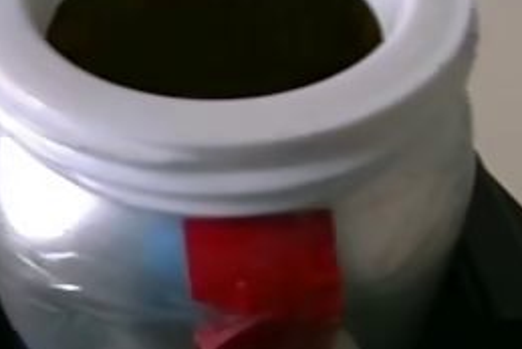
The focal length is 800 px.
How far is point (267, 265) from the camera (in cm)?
6.7
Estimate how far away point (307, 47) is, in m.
0.096
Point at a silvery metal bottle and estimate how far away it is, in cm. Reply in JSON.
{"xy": [91, 174], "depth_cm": 6.6}
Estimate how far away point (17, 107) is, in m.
0.068
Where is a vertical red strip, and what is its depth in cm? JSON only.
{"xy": [267, 271], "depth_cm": 6.7}
